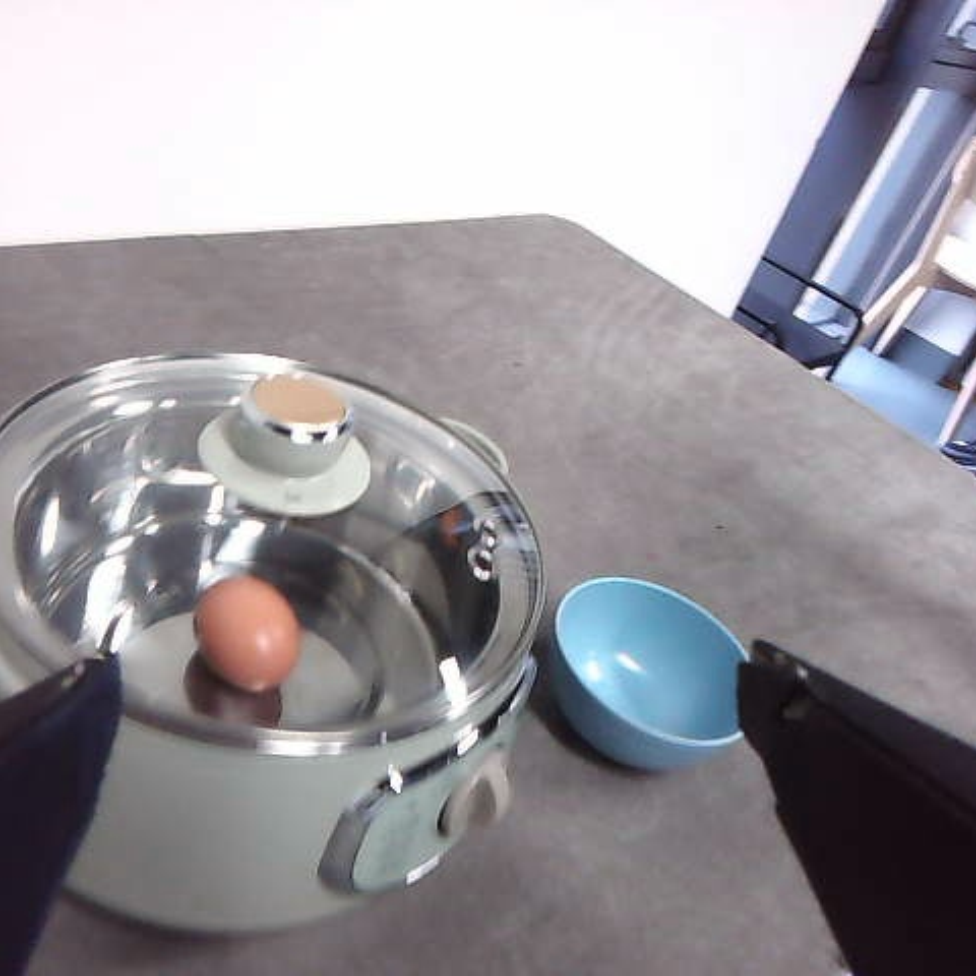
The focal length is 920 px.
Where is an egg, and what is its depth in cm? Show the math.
Pixel: (245, 621)
Edge pixels: (221, 583), (273, 686)
Size in pixels = sqrt((273 - 221)**2 + (686 - 583)**2) = 115 px
Physical size ~ 5.3 cm
Distance = focal length * physical size / size in pixels = 920 * 5.3 / 115 = 42.4 cm
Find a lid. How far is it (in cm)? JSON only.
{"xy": [163, 476], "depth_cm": 44.9}
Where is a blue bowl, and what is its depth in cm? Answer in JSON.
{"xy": [643, 682], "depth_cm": 54.4}
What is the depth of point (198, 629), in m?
0.427
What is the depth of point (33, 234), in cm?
80.8
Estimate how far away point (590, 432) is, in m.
0.793
